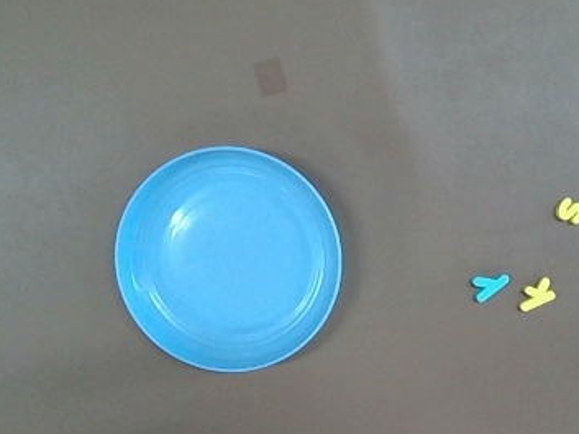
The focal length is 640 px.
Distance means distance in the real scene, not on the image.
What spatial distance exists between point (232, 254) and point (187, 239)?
0.135 feet

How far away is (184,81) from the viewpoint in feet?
1.924

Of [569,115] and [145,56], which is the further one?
[145,56]

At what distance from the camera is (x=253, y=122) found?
1.909 feet

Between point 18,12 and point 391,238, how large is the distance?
0.378 m

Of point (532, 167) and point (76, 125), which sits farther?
point (76, 125)

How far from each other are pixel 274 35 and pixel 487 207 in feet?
0.791

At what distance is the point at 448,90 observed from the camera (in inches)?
22.19

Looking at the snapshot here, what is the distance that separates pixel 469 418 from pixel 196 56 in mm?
413

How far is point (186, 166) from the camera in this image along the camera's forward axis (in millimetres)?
573

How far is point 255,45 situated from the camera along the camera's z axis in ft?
1.901

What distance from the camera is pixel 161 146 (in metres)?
0.591

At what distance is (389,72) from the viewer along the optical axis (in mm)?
568

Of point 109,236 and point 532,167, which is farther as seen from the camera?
point 109,236

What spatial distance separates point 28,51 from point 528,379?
0.537m

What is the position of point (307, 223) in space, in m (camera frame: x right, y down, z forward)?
(0.017, 0.007, 0.569)

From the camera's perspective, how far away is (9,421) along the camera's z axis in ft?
2.017

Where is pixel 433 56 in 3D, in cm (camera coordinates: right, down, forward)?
(12.7, -14.0, 56.4)

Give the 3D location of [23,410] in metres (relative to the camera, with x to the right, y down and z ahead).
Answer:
(-0.250, 0.184, 0.613)

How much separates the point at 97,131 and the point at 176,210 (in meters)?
0.099

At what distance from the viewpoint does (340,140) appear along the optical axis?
1.886 ft
